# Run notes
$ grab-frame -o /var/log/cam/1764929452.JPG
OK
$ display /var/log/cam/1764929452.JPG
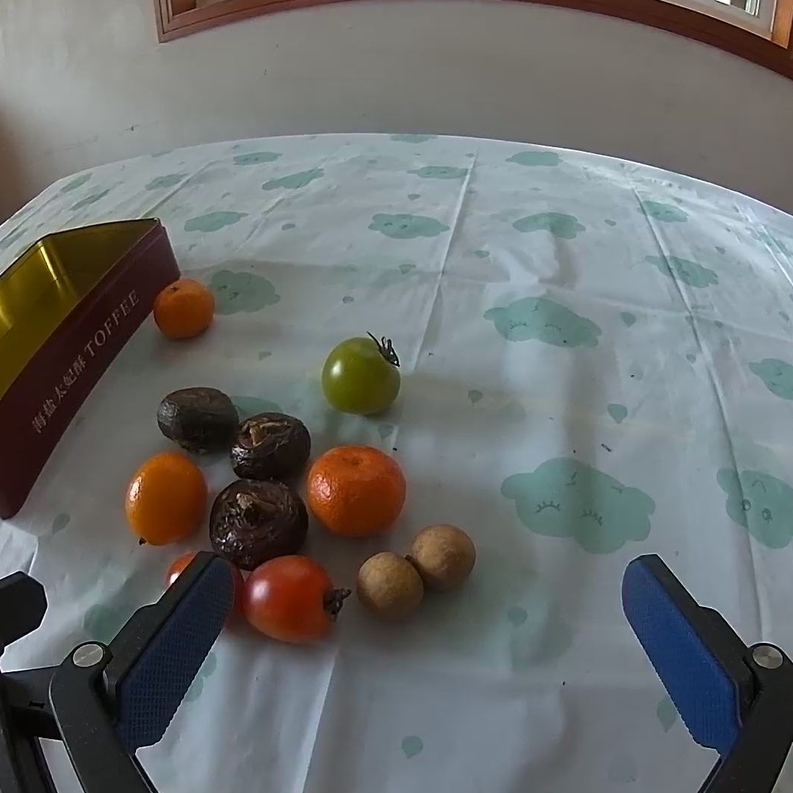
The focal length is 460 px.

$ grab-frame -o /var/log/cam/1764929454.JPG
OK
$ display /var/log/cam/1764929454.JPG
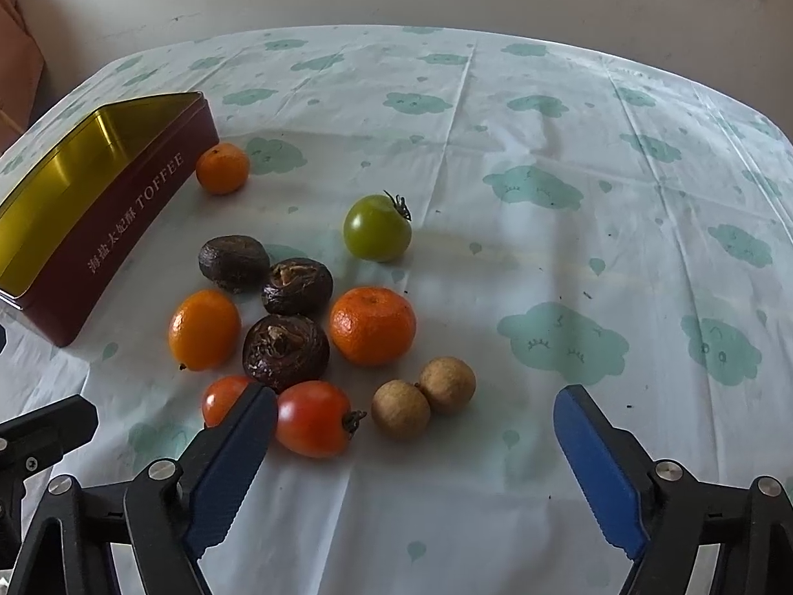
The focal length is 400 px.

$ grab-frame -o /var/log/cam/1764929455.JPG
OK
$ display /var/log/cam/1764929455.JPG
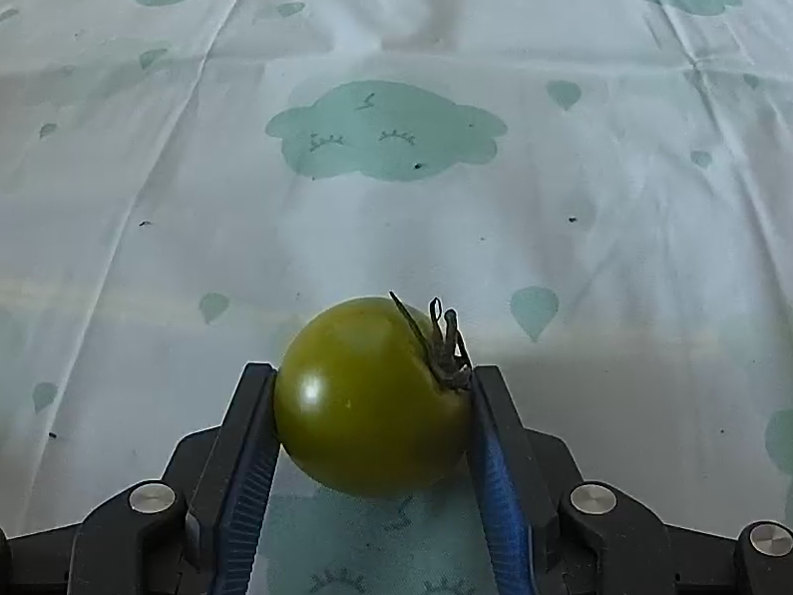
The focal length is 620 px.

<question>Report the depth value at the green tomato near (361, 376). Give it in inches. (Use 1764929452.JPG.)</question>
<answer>8</answer>
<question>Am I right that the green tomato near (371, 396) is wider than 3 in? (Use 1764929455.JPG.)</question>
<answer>No</answer>
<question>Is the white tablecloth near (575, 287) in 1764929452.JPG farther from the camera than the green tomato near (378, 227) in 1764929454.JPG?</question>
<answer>Yes</answer>
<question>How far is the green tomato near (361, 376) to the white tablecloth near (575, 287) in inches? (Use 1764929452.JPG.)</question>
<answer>7</answer>
